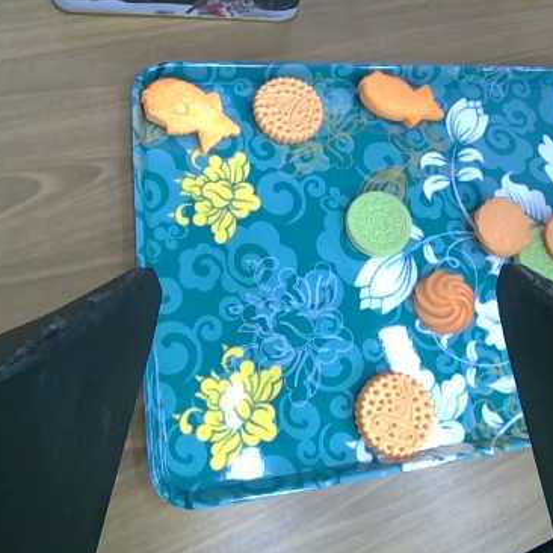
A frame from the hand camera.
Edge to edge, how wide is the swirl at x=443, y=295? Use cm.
3.9cm.

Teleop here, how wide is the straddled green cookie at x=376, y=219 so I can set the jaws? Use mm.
44mm.

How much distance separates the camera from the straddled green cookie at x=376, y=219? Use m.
0.385m.

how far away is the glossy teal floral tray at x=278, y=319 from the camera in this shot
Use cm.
35.5cm.

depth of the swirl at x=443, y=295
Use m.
0.373m.

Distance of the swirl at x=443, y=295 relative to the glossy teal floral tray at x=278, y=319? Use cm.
10.5cm.

